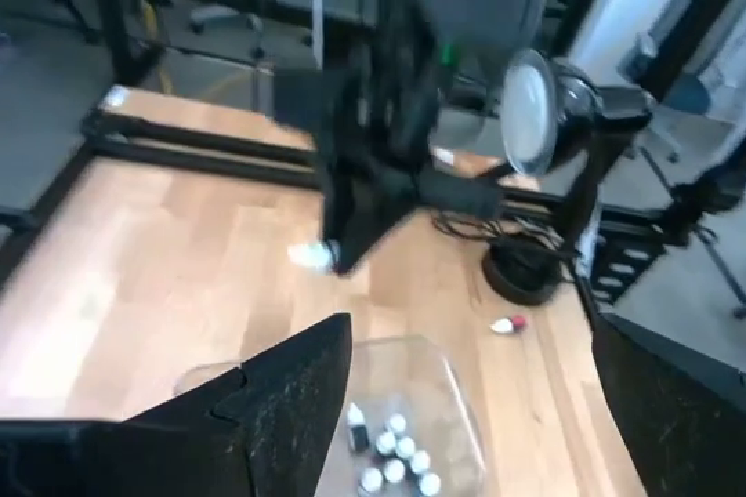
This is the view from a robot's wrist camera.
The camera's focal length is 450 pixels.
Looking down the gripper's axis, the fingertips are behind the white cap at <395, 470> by 23.1 centimetres.
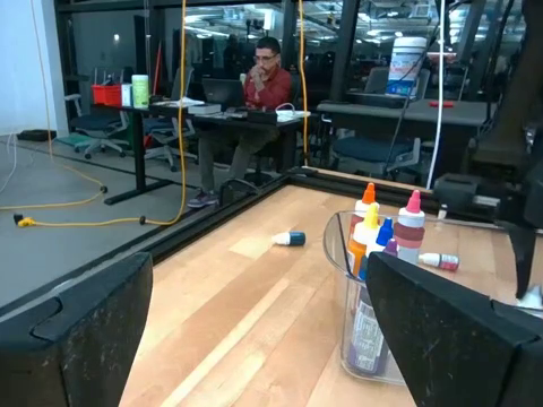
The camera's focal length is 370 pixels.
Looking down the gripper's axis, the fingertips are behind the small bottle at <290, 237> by 40.2 centimetres.
